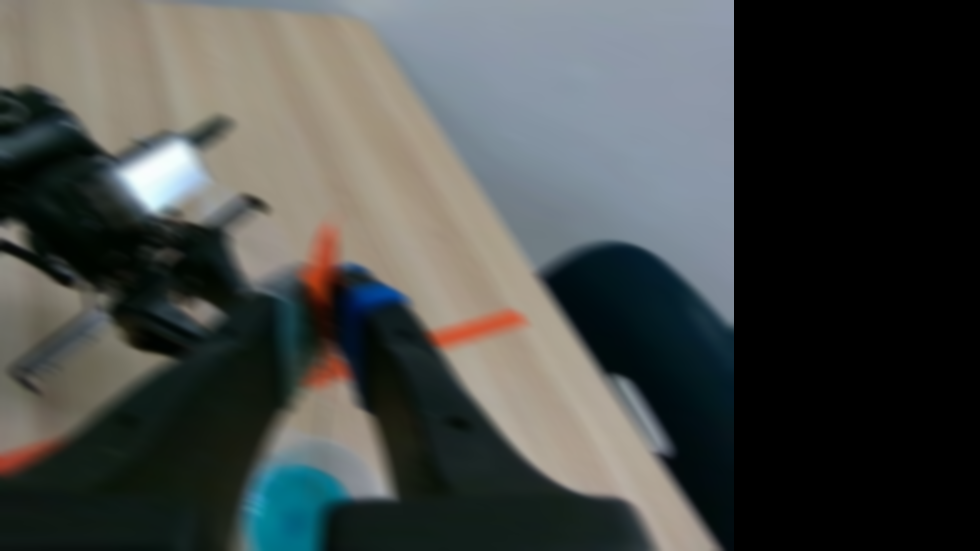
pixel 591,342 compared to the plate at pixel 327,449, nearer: the plate at pixel 327,449
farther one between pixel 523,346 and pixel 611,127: pixel 611,127
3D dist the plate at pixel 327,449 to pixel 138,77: 54 cm
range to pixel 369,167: 63 cm
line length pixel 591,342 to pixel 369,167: 39 cm
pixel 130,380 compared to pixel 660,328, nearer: pixel 130,380
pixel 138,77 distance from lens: 60 cm
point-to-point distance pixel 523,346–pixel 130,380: 42 cm
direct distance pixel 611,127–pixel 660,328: 50 cm
